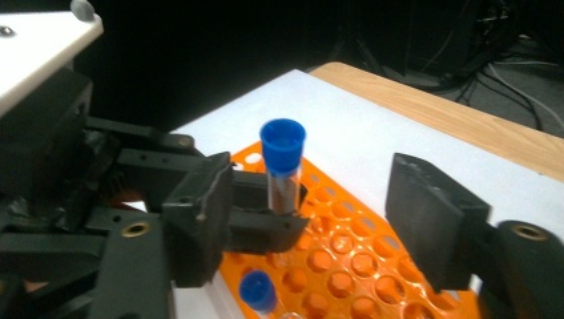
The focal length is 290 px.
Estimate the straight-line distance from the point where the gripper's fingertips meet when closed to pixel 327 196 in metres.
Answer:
0.15

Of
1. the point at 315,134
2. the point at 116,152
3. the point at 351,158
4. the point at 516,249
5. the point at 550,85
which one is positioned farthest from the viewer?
the point at 550,85

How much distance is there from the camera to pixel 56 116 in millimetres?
110

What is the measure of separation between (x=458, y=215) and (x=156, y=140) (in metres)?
0.14

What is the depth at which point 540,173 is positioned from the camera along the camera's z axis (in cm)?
31.0

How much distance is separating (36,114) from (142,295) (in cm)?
9.4

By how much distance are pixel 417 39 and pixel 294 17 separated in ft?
1.88

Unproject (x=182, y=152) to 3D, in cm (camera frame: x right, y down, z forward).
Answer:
(-5.1, -0.4, 14.9)

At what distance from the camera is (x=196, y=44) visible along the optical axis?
0.92 m

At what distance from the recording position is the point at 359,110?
0.42 metres

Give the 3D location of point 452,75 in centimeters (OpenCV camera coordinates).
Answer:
(84.5, -41.7, 140.9)

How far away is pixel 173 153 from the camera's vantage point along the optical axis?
149 millimetres

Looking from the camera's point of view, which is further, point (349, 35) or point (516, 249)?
point (349, 35)

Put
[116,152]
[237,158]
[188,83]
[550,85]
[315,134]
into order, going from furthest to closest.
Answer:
1. [550,85]
2. [188,83]
3. [315,134]
4. [237,158]
5. [116,152]

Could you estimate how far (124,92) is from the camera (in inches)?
29.98

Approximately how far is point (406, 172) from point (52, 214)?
0.13m

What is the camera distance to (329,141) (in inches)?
14.95

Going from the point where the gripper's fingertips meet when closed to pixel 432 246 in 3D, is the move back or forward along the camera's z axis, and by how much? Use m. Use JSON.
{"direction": "back", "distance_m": 0.040}

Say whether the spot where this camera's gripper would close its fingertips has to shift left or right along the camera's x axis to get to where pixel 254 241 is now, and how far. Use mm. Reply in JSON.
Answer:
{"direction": "left", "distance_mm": 21}

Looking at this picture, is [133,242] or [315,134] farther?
[315,134]

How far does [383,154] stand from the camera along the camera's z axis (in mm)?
344

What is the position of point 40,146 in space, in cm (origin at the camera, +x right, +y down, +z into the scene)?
(-8.6, -0.5, 10.3)

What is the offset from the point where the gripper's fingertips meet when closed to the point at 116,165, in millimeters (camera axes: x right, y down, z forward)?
(-87, -6, 25)

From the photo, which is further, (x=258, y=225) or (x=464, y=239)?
(x=258, y=225)

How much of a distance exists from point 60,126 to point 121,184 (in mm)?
40

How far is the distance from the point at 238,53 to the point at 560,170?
989 millimetres

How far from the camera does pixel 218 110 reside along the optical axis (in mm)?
483
